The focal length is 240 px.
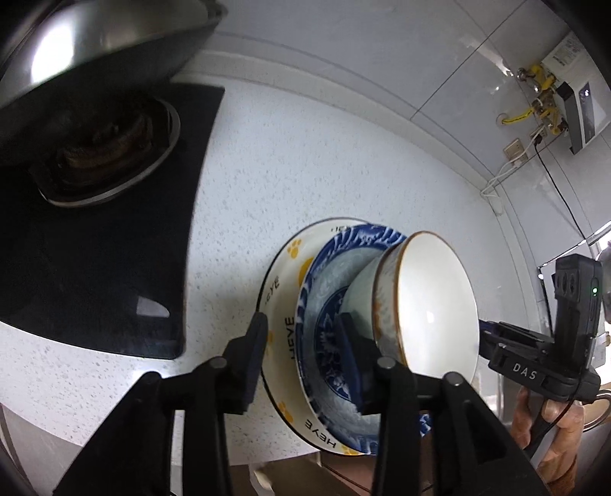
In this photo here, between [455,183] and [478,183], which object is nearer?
[455,183]

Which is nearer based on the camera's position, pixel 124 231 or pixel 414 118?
pixel 124 231

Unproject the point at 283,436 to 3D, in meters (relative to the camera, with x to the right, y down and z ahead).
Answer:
(-0.014, 0.148, 0.148)

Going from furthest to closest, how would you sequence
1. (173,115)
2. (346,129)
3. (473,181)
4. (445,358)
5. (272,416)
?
(473,181) > (346,129) > (173,115) > (272,416) > (445,358)

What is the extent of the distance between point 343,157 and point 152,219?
0.907 ft

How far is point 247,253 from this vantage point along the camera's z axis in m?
0.20

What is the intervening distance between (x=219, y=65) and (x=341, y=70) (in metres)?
0.22

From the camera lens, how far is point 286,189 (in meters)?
0.26

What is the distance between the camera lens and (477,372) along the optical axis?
0.877ft

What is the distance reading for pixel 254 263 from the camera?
0.668 ft

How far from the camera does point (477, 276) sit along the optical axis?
0.37 m

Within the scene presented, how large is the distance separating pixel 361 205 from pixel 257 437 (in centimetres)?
28.5

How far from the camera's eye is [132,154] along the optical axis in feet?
0.59

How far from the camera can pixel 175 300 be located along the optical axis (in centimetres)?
16.1

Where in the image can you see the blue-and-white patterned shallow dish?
[328, 290]

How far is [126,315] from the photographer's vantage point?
13.8 cm

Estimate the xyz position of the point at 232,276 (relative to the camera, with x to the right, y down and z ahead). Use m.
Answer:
(-0.059, 0.019, 0.191)

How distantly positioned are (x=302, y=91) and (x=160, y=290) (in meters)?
0.41
